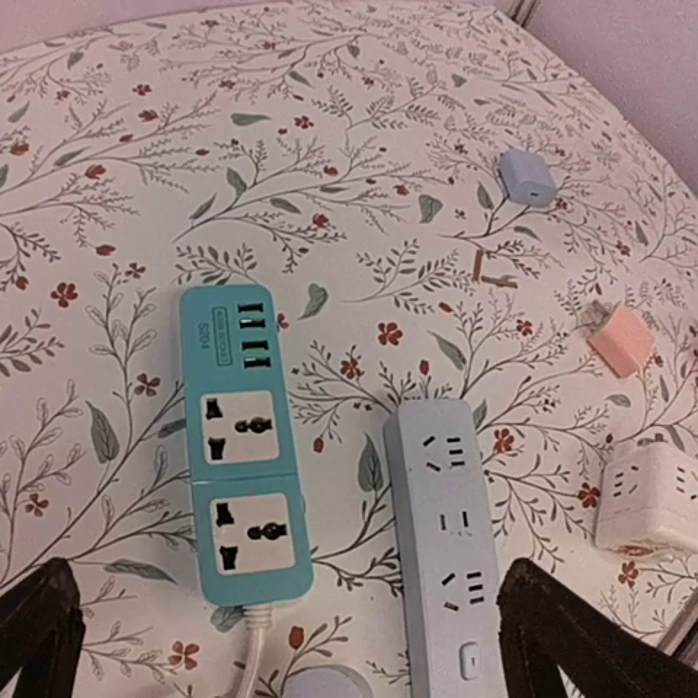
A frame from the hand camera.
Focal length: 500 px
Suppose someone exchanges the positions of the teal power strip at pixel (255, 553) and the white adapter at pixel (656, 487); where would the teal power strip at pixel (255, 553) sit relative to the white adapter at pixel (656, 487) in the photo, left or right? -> right
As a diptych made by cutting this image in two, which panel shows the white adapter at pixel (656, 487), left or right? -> right
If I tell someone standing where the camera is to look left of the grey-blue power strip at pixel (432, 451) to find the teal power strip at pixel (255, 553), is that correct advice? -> yes
